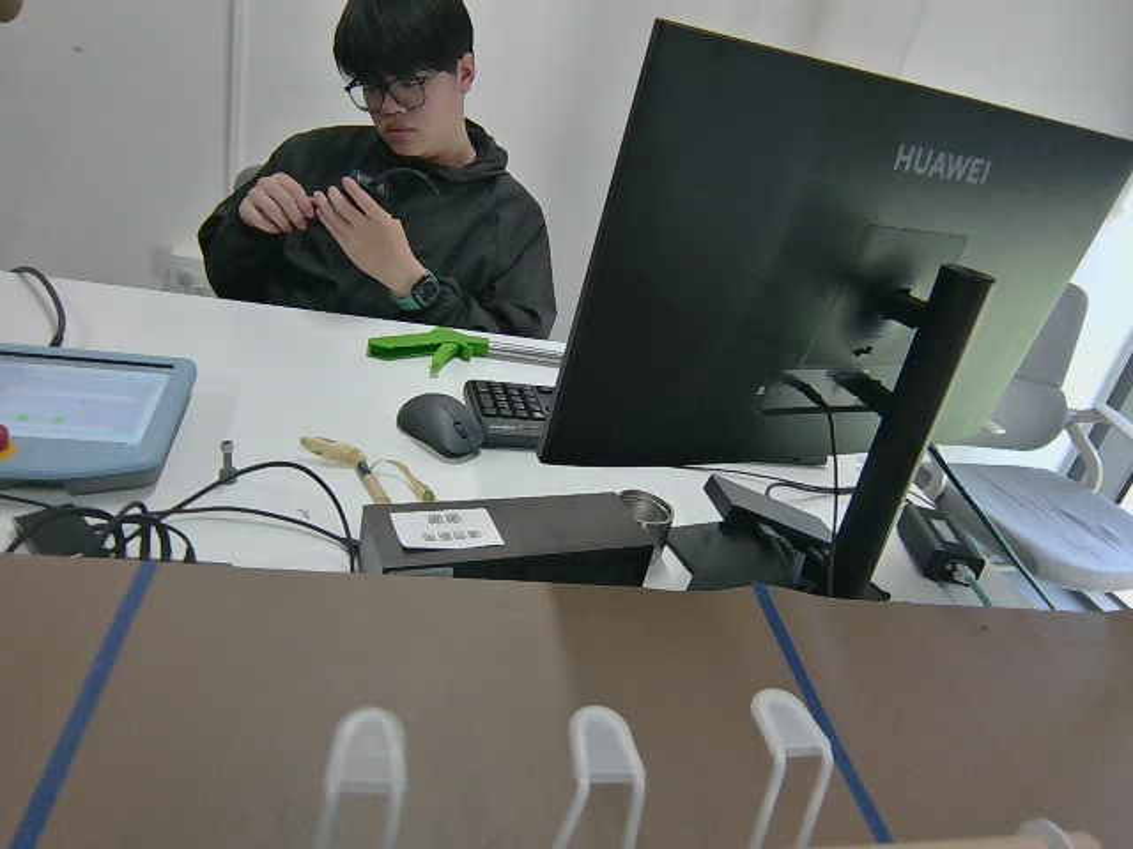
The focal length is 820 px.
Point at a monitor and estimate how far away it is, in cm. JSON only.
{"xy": [788, 186], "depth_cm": 56.2}
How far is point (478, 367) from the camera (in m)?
1.076
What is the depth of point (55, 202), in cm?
211.2
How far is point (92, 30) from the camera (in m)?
1.952
